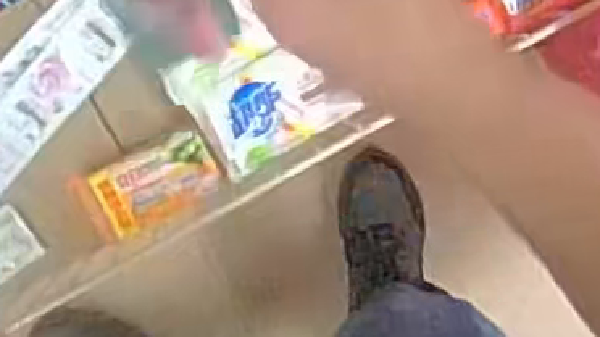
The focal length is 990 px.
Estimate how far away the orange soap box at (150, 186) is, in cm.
72.7
